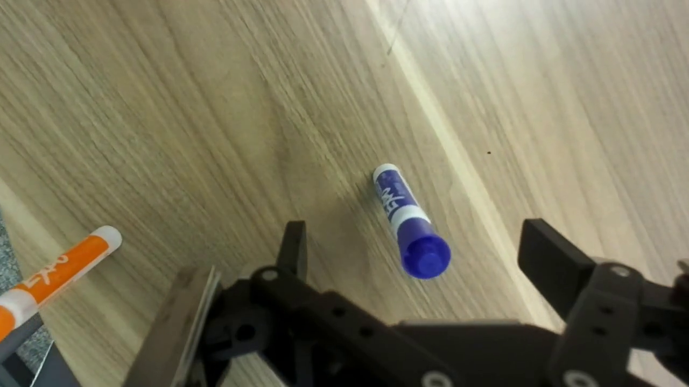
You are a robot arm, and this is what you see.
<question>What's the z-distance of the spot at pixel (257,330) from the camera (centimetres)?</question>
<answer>11.6 centimetres</answer>
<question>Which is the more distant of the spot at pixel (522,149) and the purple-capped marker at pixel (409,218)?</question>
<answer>The spot at pixel (522,149)</answer>
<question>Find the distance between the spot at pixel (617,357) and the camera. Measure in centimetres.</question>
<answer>7.7 centimetres</answer>
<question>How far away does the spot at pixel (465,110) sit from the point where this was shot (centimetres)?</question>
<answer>24.7 centimetres</answer>
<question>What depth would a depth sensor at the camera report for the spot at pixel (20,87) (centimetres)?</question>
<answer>24.3 centimetres</answer>
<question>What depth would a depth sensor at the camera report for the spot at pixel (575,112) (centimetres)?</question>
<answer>24.7 centimetres</answer>
